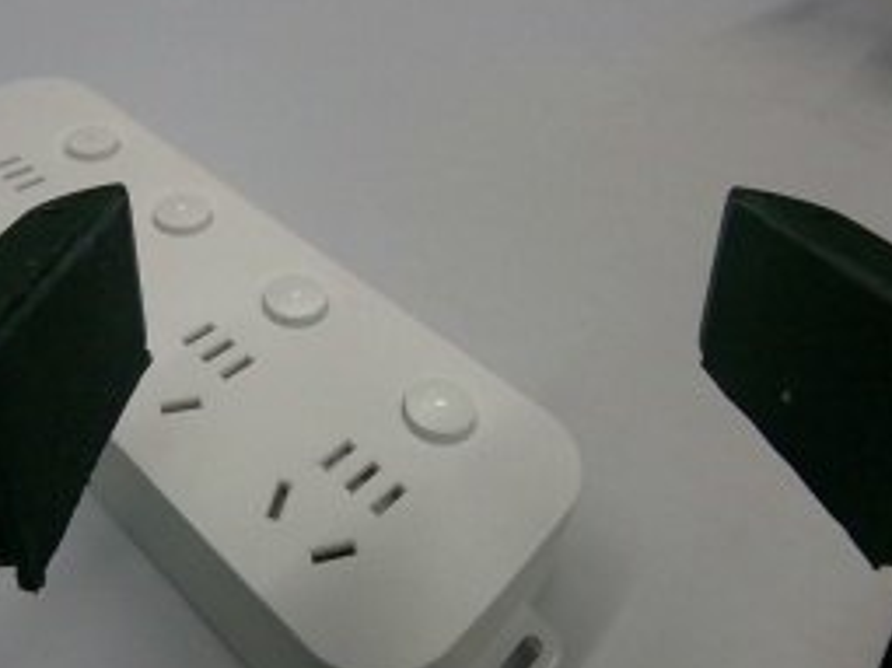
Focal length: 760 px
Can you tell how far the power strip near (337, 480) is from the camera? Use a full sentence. From the look of it, the power strip near (337, 480) is 5.5 inches from the camera.
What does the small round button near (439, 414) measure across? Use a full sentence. The width of the small round button near (439, 414) is 0.6 inches.
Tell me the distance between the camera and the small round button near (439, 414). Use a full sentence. Looking through the camera, the small round button near (439, 414) is about 5.9 inches away.
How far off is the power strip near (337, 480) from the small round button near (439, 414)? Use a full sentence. The segment joining the small round button near (439, 414) and the power strip near (337, 480) has a length of 1.0 inches.
